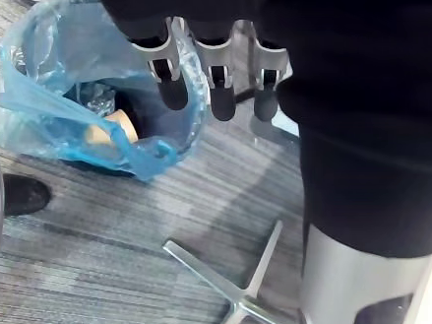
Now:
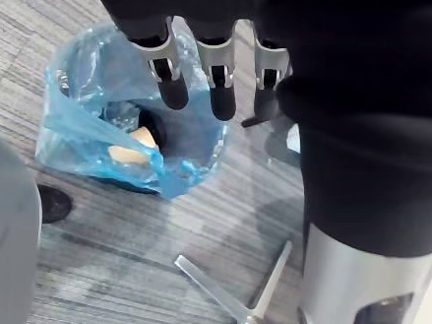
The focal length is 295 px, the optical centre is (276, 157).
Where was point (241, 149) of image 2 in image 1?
[226, 129]
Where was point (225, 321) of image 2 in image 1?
[218, 302]
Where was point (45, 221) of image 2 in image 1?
[23, 211]
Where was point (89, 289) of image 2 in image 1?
[75, 278]
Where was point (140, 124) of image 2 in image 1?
[116, 107]
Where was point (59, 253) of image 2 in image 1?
[41, 244]
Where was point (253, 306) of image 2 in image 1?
[246, 286]
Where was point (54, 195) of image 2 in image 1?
[31, 185]
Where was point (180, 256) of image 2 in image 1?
[169, 241]
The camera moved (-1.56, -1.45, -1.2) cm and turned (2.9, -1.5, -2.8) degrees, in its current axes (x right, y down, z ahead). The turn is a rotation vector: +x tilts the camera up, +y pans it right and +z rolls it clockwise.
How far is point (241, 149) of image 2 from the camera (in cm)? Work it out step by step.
Match in image 1: (226, 129)
Lens distortion: small
With the camera's turn undone = (226, 129) rotated by (-2.9, 1.5, 2.8) degrees = (235, 142)
Disparity in y = 142 − 149 = -7 px, too small to triangulate
Depth ≈ 77.4 cm
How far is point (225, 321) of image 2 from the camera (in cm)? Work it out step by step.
Match in image 1: (218, 302)
Lens distortion: small
With the camera's turn undone = (218, 302) rotated by (-2.9, 1.5, 2.8) degrees = (217, 317)
Disparity in x = 217 − 225 = -8 px, too small to triangulate
Depth ≈ 73.0 cm
